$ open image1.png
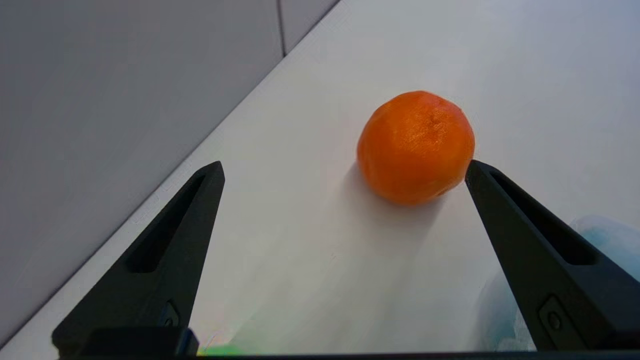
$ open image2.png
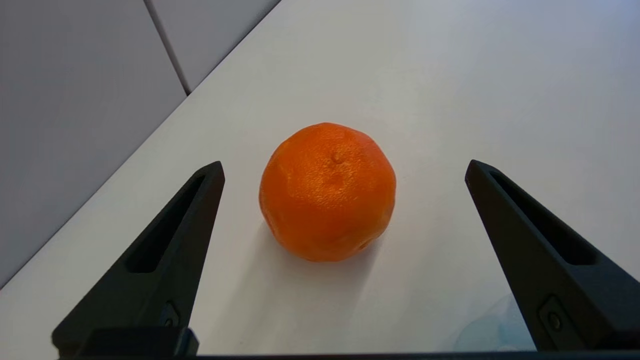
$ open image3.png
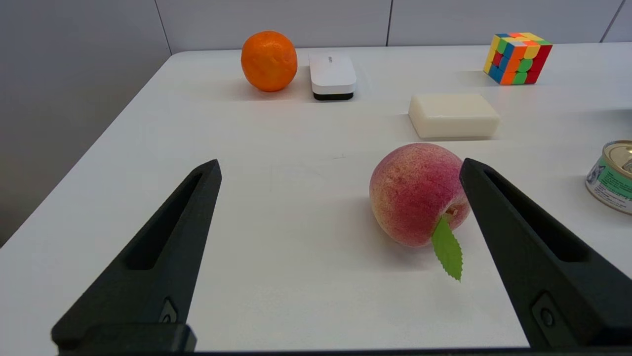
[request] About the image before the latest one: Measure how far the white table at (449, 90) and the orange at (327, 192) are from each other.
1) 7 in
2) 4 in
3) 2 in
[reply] 1)
